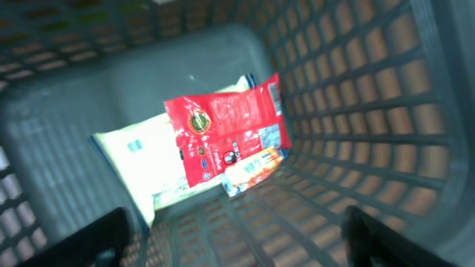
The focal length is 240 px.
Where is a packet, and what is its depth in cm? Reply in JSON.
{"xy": [228, 125], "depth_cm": 31.1}
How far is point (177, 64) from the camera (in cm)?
34.0
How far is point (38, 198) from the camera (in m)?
0.29
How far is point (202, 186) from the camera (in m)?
0.32
